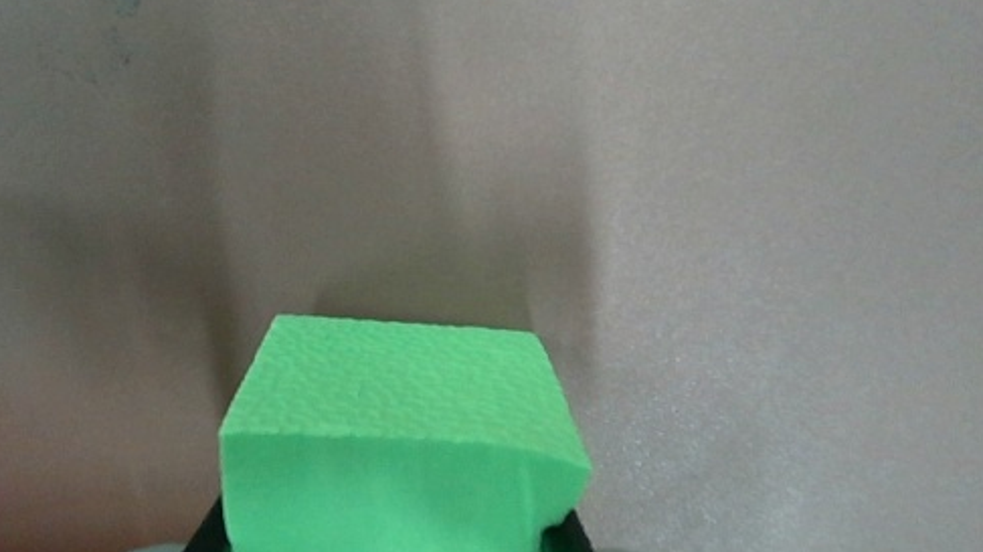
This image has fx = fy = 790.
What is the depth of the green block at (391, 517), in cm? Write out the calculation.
Real span ≈ 5.5 cm
Opposite edges: (228, 516), (560, 520)
Span in pixels = √((560 - 228)² + (520 - 516)²) = 332 px
Depth = focal length · real span / span in pixels = 790 · 5.5 / 332 = 13.1 cm
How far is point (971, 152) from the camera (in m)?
0.170
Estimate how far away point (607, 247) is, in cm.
17.8
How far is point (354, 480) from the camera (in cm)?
12.6
